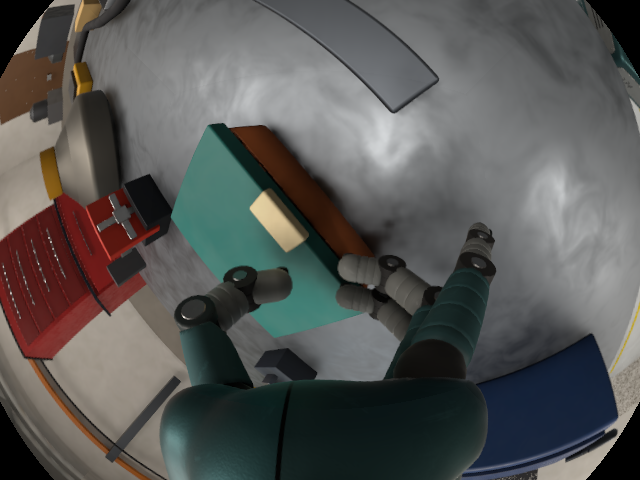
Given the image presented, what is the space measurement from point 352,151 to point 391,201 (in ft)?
0.178

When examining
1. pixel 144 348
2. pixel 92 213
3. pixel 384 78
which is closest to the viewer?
pixel 384 78

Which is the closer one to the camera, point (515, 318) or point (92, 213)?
point (515, 318)

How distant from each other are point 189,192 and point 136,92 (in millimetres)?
328

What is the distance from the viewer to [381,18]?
0.332ft

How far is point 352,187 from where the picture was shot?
7.30 inches

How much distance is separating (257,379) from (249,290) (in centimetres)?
66.9

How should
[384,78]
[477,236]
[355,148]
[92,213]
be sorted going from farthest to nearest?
[92,213], [355,148], [384,78], [477,236]

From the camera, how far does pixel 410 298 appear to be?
0.306 ft

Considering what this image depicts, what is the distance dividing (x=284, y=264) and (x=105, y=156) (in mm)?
516

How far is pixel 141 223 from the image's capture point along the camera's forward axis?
0.911ft

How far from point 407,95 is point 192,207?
20.5 cm

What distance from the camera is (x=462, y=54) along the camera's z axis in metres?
0.094

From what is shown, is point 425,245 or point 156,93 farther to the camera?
point 156,93

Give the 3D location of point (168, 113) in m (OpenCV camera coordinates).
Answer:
(-0.223, -0.186, 0.224)

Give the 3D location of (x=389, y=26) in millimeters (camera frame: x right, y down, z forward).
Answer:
(54, -167, 103)

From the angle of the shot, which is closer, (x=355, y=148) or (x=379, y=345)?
(x=355, y=148)

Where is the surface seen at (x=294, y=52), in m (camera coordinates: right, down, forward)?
(-0.023, -0.167, 0.140)

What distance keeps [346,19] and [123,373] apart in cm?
365.6

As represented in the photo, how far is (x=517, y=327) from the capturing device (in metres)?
0.172

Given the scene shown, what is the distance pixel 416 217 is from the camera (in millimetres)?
175

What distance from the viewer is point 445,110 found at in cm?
12.4

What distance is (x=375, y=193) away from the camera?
0.180 m
